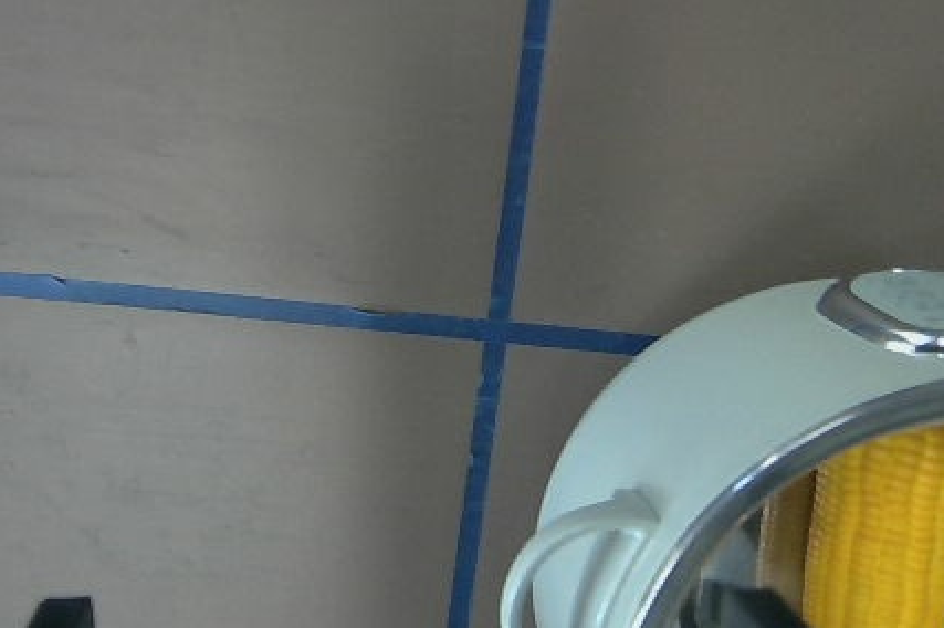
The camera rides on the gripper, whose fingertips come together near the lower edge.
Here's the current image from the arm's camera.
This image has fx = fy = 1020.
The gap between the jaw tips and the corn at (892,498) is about 0.271 meters.
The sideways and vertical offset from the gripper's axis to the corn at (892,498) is 0.187 meters right and 0.050 meters down.
